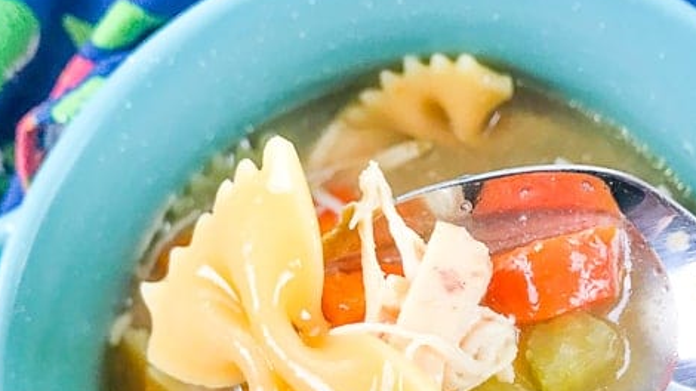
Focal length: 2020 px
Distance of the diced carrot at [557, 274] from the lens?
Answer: 30.0 cm
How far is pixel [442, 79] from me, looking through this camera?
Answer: 31.7 cm
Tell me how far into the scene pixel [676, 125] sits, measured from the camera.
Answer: 31.0 cm
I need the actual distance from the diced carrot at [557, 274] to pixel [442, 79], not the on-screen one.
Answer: 3.9 cm
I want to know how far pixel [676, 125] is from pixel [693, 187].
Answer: 1.2 cm
